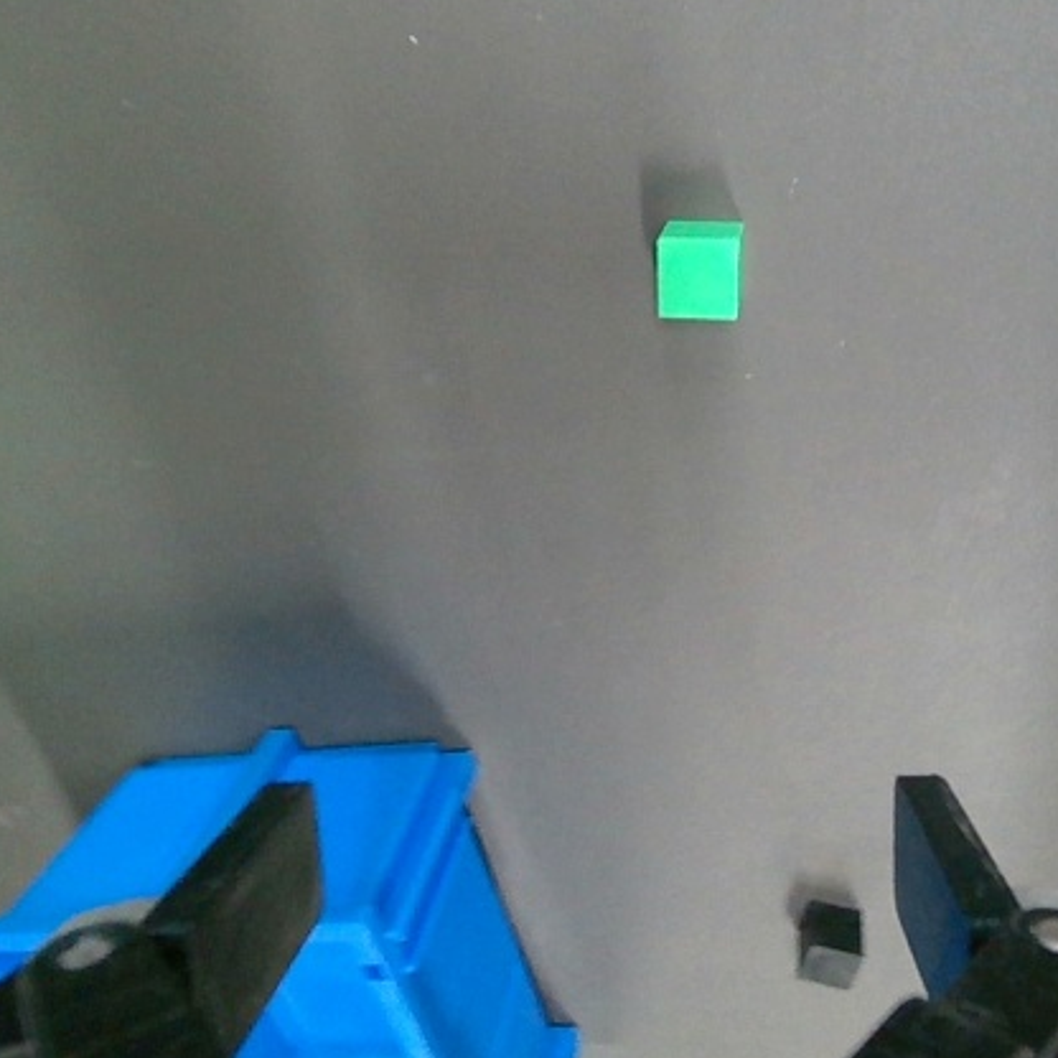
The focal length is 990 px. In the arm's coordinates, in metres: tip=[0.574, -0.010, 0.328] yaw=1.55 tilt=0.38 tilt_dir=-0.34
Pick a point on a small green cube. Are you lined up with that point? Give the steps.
Small green cube: pixel (700, 250)
Where the gripper would land: (733, 306)
Gap right in the picture ≈ -0.015 m
Gap up in the picture ≈ 0.025 m
Picture right, in the arm's axes = (cos(yaw), sin(yaw)) = (cos(1.55), sin(1.55)) = (0.021, 1.000)
Picture up, in the arm's axes = (-sin(yaw), cos(yaw)) = (-1.000, 0.021)
Move = gap right × picture right + gap up × picture up = -0.015 × (0.021, 1.000) + 0.025 × (-1.000, 0.021) = (-0.025, -0.014) m
New position = tip + move = (0.574, -0.010) + (-0.025, -0.014) = (0.549, -0.024) m
Length of the move = √((-0.025)² + (-0.014)²) = 0.029 m
Lined up (within 0.02 m)? 0.029 ≥ 0.02, so no
